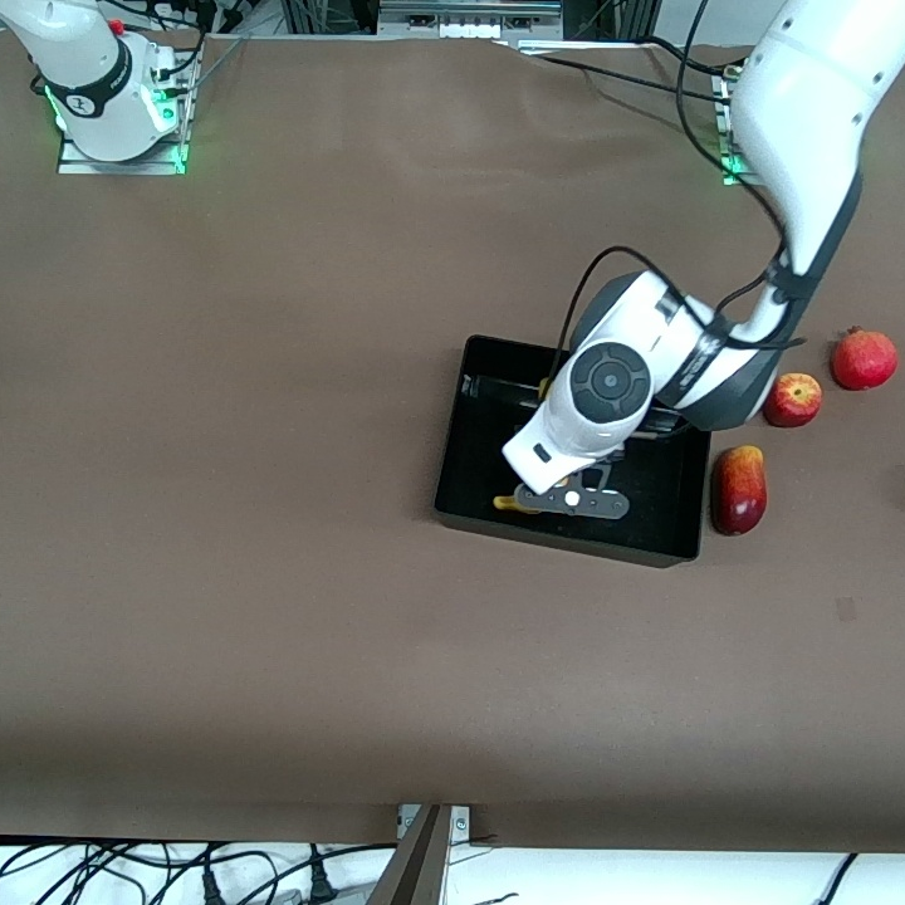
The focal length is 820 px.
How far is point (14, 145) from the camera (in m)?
1.272
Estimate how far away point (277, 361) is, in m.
1.160
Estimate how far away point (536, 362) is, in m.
1.090
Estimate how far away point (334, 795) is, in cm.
97.1
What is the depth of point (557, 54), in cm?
131.2
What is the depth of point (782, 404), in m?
1.077
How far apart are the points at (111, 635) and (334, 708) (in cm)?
29.9
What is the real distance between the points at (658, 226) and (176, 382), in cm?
73.9
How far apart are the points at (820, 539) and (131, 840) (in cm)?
93.1
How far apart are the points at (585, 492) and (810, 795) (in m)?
0.475
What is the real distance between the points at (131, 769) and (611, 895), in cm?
58.3
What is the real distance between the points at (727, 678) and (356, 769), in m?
0.468
